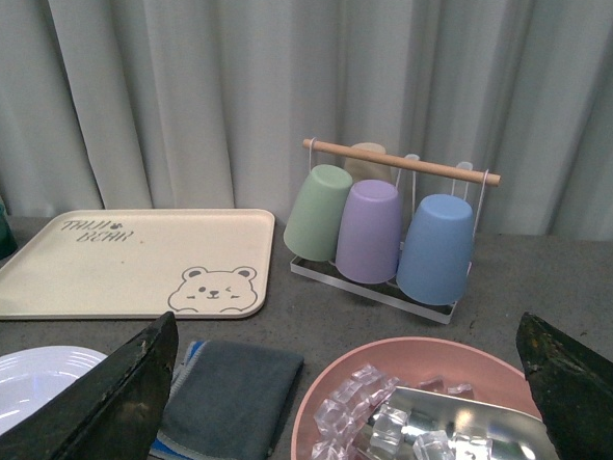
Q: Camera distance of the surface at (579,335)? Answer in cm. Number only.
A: 48.4
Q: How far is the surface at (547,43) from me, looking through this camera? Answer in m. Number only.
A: 0.575
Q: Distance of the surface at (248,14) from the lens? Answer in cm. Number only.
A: 55.4
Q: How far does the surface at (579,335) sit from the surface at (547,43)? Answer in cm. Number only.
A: 39.8
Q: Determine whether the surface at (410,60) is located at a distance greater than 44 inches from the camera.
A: Nope.
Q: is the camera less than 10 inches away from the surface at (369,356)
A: Nope.
